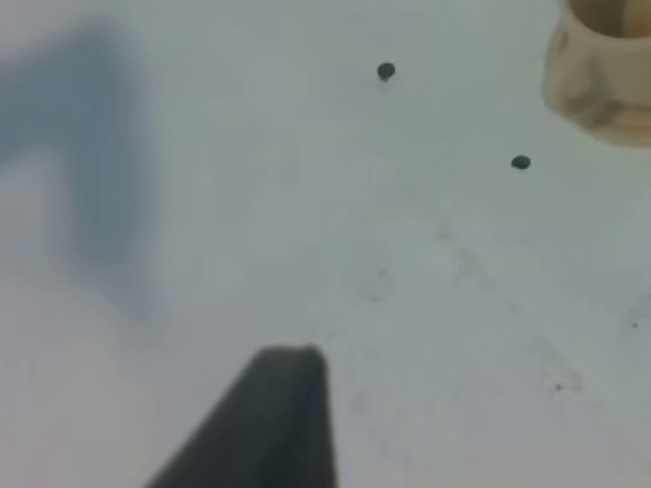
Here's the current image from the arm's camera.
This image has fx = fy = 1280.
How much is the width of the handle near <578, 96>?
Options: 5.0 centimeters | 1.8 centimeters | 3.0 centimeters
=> 3.0 centimeters
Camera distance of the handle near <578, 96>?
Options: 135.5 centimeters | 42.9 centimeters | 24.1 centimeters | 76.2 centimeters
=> 42.9 centimeters
